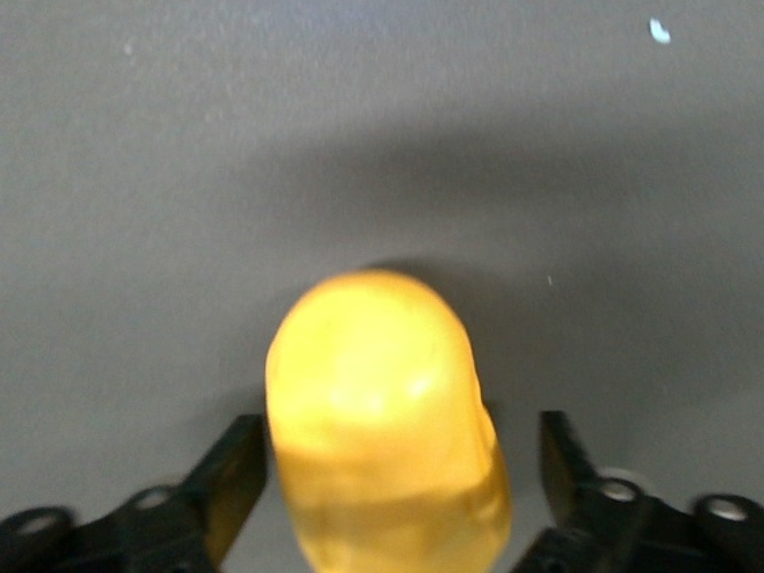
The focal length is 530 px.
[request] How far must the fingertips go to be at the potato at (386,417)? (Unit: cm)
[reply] 6 cm
